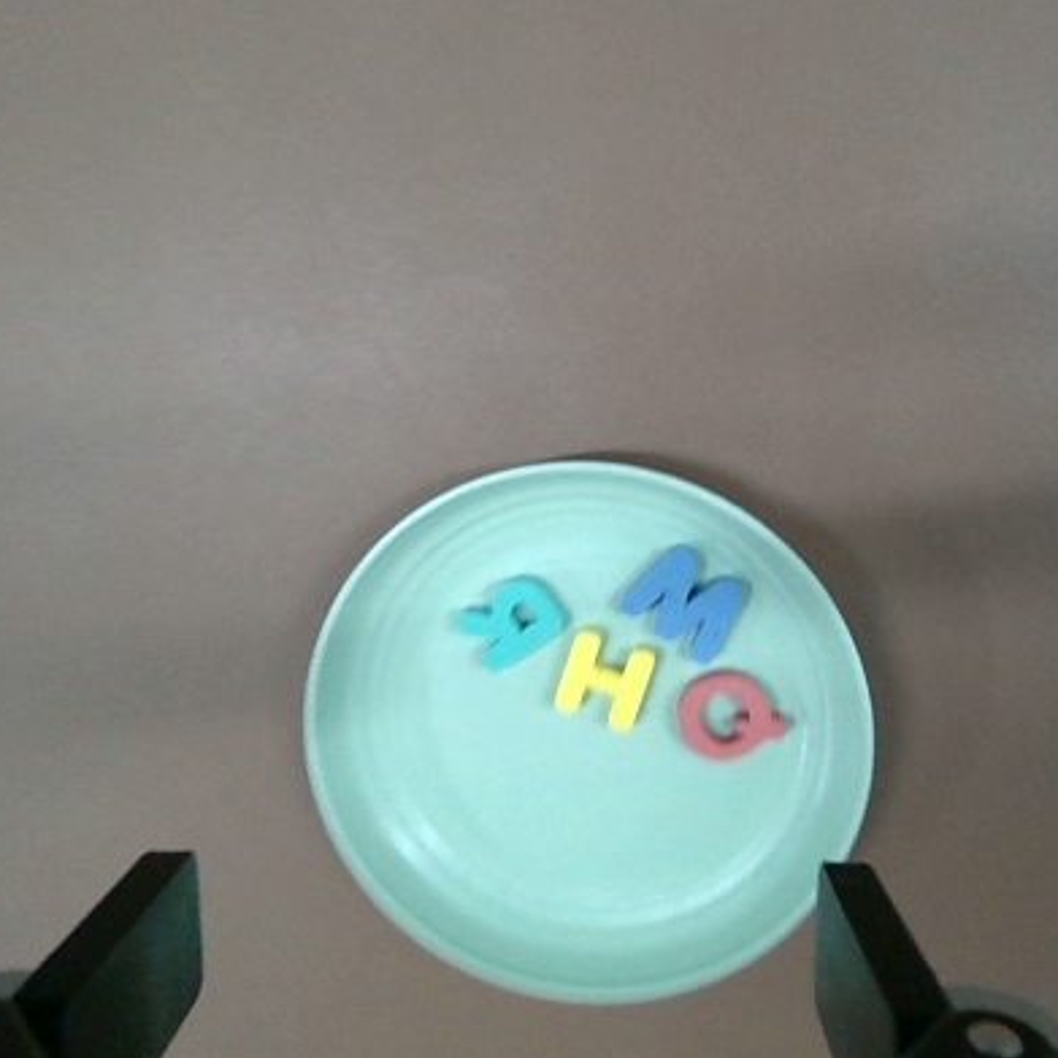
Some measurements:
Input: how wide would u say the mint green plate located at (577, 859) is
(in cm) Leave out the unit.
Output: 19.9
